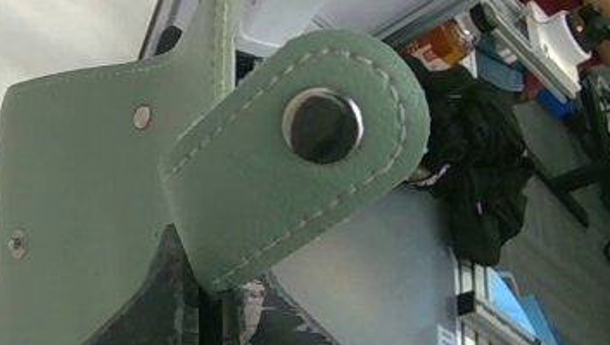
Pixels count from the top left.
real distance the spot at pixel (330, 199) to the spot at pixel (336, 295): 70.1 cm
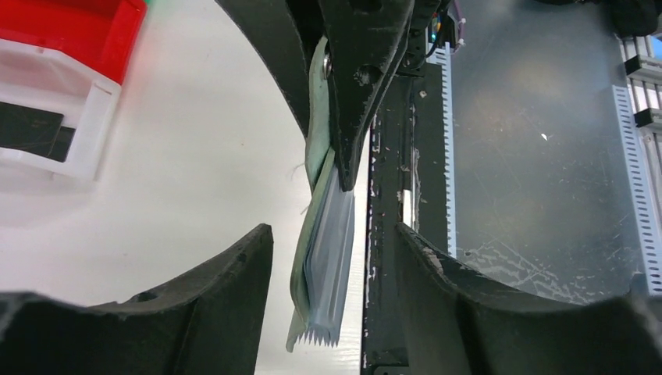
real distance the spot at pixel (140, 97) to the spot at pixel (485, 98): 51.1 cm
